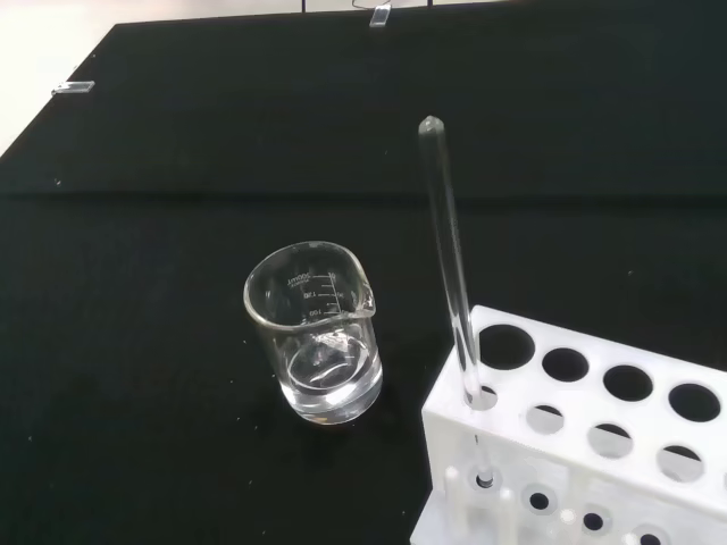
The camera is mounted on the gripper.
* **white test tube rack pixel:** 591,443
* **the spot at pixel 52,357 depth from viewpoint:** 20 inches
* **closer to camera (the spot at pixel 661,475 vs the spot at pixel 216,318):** The spot at pixel 661,475
